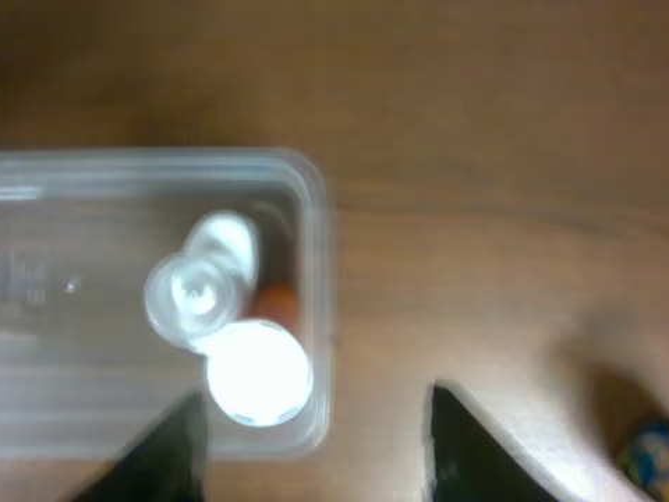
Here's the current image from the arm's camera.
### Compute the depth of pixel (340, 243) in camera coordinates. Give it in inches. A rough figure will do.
Approx. 12 inches

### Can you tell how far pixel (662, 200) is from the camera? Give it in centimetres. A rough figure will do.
Approx. 31 centimetres

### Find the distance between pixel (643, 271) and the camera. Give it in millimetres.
Approx. 309 millimetres

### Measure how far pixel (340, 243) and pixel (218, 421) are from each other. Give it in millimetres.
Approx. 144 millimetres

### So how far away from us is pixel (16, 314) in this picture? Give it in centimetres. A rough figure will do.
Approx. 28 centimetres

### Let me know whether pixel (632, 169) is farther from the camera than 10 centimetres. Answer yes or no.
Yes

